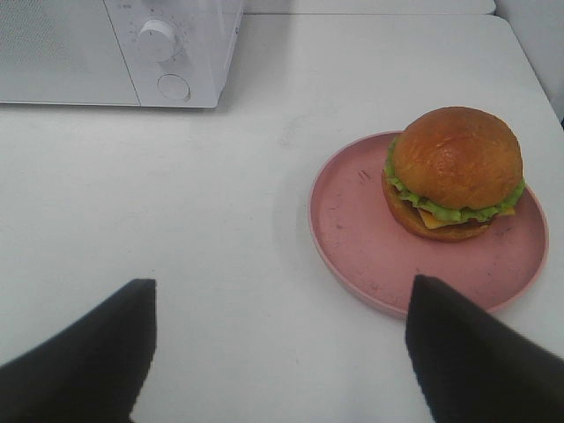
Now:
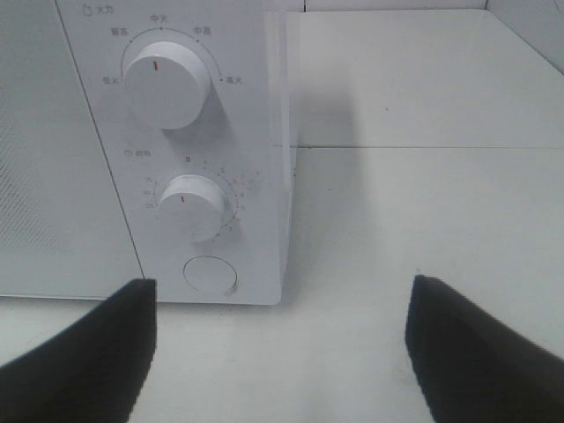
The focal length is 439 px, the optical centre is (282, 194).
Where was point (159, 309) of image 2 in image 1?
[146, 112]
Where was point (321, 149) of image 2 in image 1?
[262, 15]
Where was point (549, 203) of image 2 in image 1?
[410, 52]
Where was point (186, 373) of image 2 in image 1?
[163, 142]
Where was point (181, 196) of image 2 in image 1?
[149, 31]
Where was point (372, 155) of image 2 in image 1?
[299, 20]
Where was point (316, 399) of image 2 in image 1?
[234, 152]
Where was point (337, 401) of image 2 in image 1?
[245, 153]
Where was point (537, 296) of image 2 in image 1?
[375, 105]
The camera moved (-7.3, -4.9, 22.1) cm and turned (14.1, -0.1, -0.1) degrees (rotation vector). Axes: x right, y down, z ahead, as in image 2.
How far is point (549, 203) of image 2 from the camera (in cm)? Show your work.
Same point in image 1: (410, 52)
Lens distortion: small
Without the rotation = (410, 52) rotated by (-14.1, 0.1, 0.1) degrees = (405, 165)
Disparity in x = 405 - 549 = -144 px
Pixels from centre = 405 - 282 = 123 px
Depth = (focal length * move right - pixels from centre * move ahead) / disparity = (439 * (-7.3) - 123 * 22.1) / (-144) = (-3204.7 - 2718.3) / (-144) = -5923 / (-144) = 41.1 cm
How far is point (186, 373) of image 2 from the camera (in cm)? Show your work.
Same point in image 1: (163, 142)
Lens distortion: small
Without the rotation = (163, 142) rotated by (-14.1, 0.1, 0.1) degrees = (164, 250)
Disparity in y = 250 - 373 = -123 px
Pixels from centre = 250 - 194 = 56 px
Depth = (focal length * move down - pixels from centre * move ahead) / disparity = (439 * (-4.9) - 56 * 22.1) / (-123) = (-2151.1 - 1237.6) / (-123) = -3388.7 / (-123) = 27.6 cm
